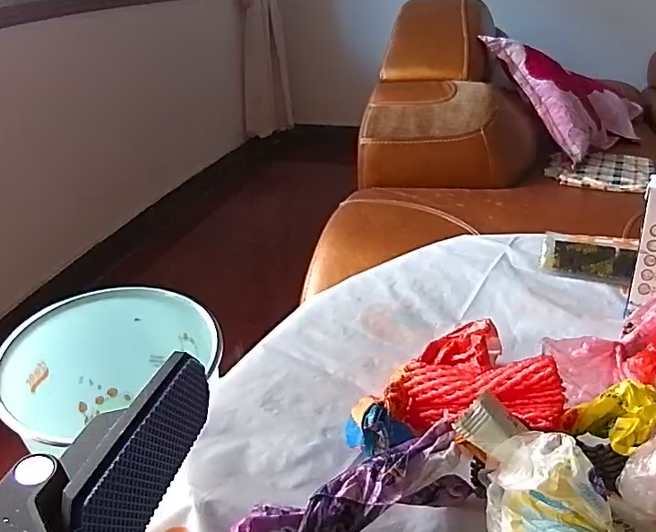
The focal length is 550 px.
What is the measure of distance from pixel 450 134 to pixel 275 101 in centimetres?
165.6

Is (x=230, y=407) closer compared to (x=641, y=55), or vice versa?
(x=230, y=407)

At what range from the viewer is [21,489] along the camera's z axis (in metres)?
0.072

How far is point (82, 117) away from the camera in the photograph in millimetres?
1650

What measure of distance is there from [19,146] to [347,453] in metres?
1.463

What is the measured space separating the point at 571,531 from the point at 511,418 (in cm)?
7.1

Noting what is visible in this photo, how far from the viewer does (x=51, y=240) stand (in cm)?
160.0

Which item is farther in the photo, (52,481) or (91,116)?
(91,116)

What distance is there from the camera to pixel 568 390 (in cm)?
34.5

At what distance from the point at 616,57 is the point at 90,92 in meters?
2.430

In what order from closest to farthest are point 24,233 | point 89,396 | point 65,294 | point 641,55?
point 89,396 < point 24,233 < point 65,294 < point 641,55

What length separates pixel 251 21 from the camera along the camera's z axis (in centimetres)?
253.5

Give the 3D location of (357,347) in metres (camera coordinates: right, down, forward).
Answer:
(0.023, 0.066, 0.448)

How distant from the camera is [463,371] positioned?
1.211ft

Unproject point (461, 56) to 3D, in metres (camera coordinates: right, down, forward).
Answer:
(0.377, -0.603, 1.484)

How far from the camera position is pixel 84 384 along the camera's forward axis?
1.870 ft

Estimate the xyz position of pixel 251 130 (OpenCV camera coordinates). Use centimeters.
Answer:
(-41.0, -69.2, 280.9)

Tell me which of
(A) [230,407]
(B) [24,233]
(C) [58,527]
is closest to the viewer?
(C) [58,527]

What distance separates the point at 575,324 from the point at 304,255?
1562 mm

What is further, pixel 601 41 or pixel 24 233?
pixel 601 41

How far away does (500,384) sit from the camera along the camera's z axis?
326 mm

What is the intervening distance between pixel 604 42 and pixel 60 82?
247.0cm

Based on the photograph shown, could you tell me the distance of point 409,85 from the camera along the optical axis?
4.825ft
